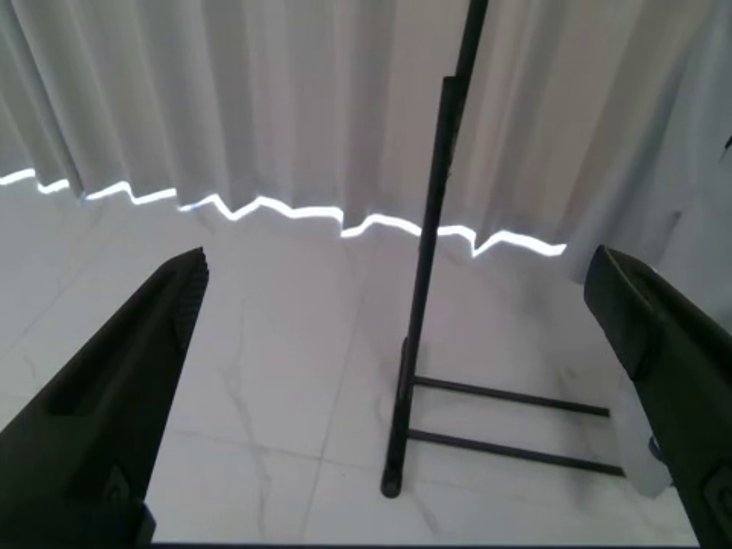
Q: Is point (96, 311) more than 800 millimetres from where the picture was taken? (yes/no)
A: Yes.
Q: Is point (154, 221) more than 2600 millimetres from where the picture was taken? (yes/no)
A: No.
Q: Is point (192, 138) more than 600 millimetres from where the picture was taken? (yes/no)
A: Yes.
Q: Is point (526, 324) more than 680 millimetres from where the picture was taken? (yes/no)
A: Yes.
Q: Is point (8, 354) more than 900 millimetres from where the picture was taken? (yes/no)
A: Yes.
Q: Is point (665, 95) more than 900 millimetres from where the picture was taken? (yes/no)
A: No.
